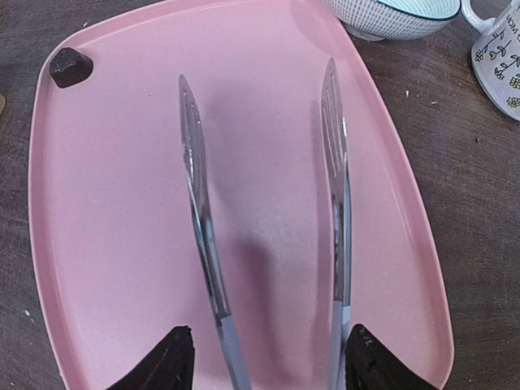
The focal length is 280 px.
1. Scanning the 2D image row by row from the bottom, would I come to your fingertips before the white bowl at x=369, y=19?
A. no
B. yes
B
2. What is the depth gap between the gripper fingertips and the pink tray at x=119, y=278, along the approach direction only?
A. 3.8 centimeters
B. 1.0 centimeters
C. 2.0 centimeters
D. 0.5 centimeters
A
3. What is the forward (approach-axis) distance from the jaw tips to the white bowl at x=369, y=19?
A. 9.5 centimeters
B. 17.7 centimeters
A
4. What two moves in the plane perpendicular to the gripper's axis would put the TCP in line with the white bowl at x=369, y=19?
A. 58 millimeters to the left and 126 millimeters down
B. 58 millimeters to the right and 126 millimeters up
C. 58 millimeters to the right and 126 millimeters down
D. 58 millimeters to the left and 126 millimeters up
B
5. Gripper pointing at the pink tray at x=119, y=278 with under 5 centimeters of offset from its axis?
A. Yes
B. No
B
